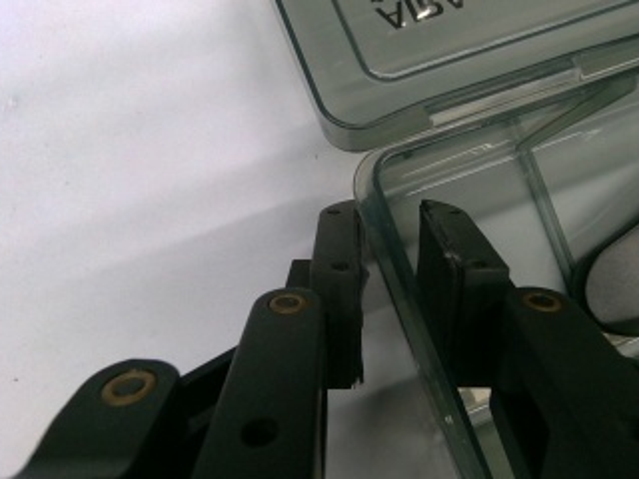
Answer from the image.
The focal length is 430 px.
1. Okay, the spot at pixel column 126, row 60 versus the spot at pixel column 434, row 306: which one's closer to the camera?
The spot at pixel column 434, row 306.
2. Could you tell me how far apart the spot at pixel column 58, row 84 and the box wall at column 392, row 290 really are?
96 mm.
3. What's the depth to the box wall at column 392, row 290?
96 mm.
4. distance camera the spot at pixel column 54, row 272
109 mm.
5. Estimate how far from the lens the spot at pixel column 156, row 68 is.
113 mm.
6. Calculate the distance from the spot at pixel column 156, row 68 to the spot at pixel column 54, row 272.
56 mm.
